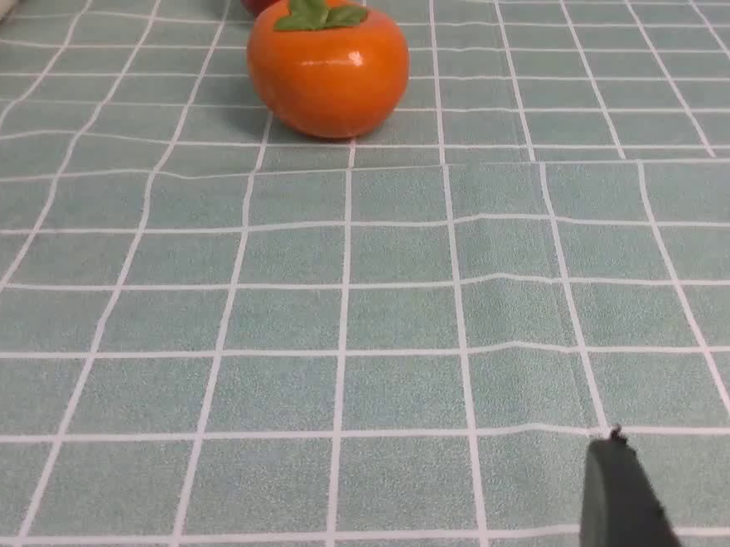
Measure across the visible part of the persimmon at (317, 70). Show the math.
Physical span ≈ 8.3 cm
Endpoints: (248, 70), (409, 70)
Span in pixels = 409 − 248 = 161 px
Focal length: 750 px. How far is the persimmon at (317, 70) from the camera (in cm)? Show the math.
Depth = focal length × physical span / span in pixels = 750 × 8.3 / 161 = 38.7 cm
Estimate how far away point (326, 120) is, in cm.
38.7
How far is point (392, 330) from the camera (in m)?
0.30
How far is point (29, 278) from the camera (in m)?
0.33
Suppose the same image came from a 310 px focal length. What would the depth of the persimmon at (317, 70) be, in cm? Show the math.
Depth = focal length × physical span / span in pixels = 310 × 8.3 / 161 = 16.0 cm
